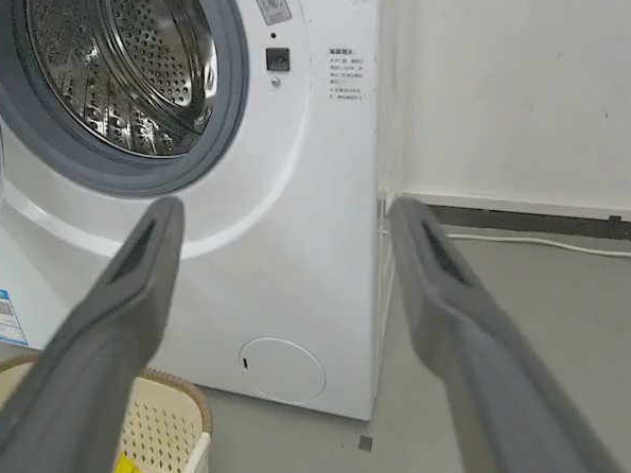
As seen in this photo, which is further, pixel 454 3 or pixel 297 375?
pixel 454 3

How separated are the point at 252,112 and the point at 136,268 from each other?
1.437 feet

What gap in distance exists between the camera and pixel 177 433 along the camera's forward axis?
59.9 cm

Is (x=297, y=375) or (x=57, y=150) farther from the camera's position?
(x=297, y=375)

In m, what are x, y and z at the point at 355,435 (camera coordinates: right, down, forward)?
(0.050, 0.255, 0.704)

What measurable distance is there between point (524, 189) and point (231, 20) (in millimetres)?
754

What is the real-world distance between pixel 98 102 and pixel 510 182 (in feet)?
2.53

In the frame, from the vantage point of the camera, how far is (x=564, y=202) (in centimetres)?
103.0

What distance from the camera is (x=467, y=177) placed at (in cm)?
104.6

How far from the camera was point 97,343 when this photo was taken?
7.6 centimetres

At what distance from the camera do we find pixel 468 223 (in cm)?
109.3

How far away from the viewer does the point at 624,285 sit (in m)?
0.94

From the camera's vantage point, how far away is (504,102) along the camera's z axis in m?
0.95

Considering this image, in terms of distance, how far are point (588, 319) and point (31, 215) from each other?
84.2 centimetres

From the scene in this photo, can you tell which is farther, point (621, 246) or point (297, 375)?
point (621, 246)

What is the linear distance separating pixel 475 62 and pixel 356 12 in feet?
1.91

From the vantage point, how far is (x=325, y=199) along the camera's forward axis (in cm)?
51.8

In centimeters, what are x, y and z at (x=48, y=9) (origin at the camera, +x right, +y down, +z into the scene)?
(-32.8, -27.8, 58.5)

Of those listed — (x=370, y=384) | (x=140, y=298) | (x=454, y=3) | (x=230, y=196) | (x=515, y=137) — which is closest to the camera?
(x=140, y=298)

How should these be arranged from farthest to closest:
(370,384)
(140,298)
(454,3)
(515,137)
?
(515,137), (454,3), (370,384), (140,298)

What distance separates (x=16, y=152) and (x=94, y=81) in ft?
0.43

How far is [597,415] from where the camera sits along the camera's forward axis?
713mm

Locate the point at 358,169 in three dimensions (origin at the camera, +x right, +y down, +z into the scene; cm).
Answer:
(4.0, -6.4, 49.1)
